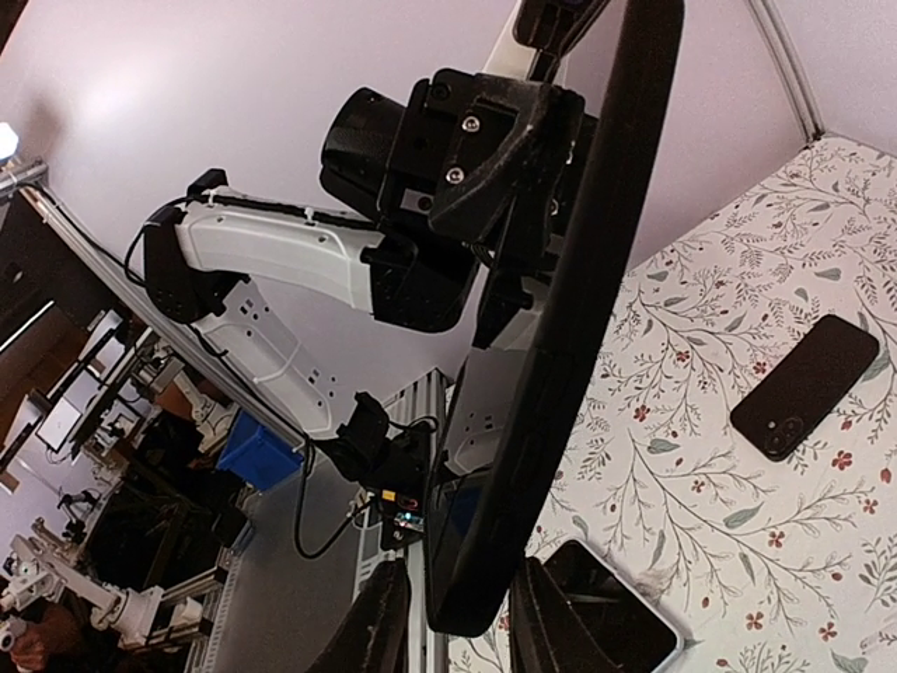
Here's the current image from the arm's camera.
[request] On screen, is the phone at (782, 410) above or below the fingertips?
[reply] above
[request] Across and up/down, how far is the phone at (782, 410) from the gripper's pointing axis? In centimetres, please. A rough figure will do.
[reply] right by 28, down by 11
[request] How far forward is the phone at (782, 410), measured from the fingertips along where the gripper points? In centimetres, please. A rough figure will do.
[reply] 21
